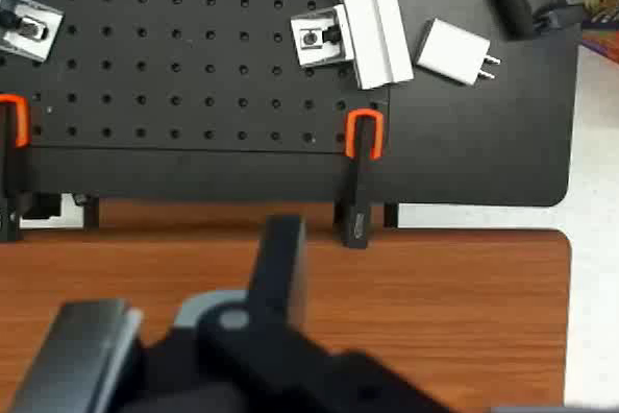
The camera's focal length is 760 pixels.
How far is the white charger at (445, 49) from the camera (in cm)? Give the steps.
True size: about 5.2 cm
Edge pixels: (422, 39), (484, 66)
Apparent size = sqrt((484 - 422)^2 + (66 - 39)^2) = 68 px
Distance = focal length * true size / apparent size = 760 * 5.2 / 68 = 58.1 cm
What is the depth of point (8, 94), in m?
0.568
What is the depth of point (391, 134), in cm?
61.1
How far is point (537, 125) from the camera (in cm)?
62.3
